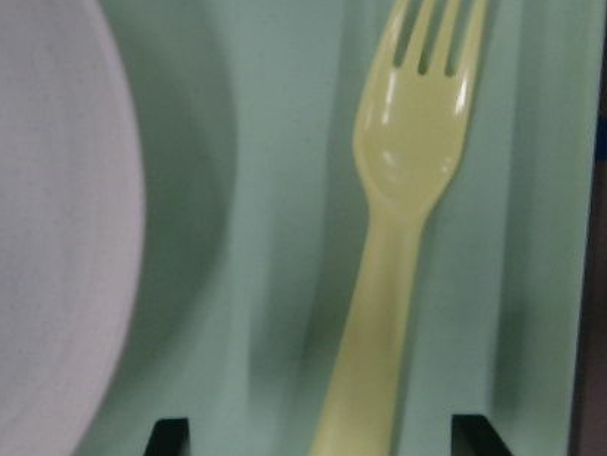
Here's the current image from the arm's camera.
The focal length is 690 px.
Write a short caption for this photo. Utensil and round dish on tray
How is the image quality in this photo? The photo is rather dim and slightly soft and grainy.
Distance from the point at 344,273 to the point at 311,119? In inches, please. Reply in plain English. The point at 311,119 and the point at 344,273 sit about 1.5 in from each other.
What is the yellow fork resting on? The yellow fork is resting on a pale green tray.
If you measured straight from the fork located at 400,277 to the point at 347,61 with a ruler, what would you get? In inches, please. Reply in plain English. The real-world distance between the fork located at 400,277 and the point at 347,61 is approximately 2.1 in.
